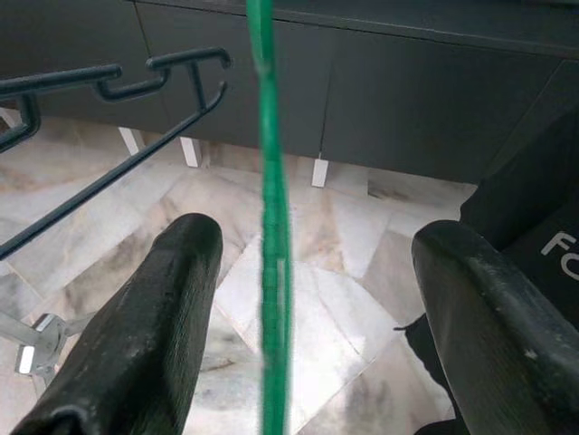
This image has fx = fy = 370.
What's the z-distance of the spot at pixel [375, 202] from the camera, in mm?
1115 millimetres
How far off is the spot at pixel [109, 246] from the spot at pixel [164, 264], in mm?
1062 millimetres
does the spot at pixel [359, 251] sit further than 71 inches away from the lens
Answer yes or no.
no
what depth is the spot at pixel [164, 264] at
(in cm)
7.3 centimetres
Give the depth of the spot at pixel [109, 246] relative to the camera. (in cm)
101.5 centimetres
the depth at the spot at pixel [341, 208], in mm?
1099 millimetres
